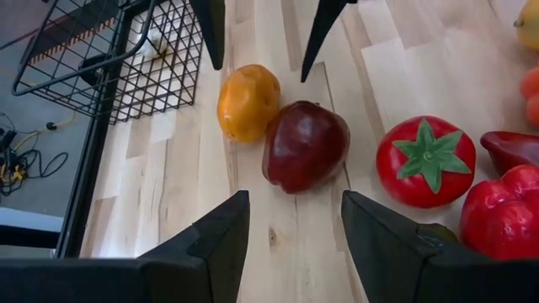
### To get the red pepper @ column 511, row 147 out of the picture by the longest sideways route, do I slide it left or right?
left

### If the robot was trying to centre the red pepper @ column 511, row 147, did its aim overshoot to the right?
no

